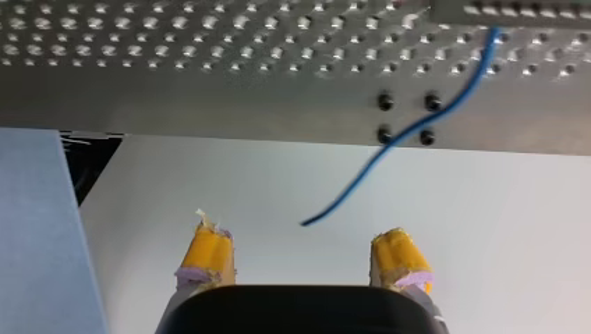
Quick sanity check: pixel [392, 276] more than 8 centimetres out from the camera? Yes
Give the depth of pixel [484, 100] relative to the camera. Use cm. The camera is 26.6 centimetres from pixel [484, 100].
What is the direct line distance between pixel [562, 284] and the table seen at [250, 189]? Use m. Best guess: 0.583 metres.
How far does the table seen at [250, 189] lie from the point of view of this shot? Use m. It's roughly 0.874 metres from the lens.
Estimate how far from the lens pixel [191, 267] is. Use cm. It's roughly 11.8 centimetres from the lens.
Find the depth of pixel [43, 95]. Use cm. About 33.5 centimetres from the camera.
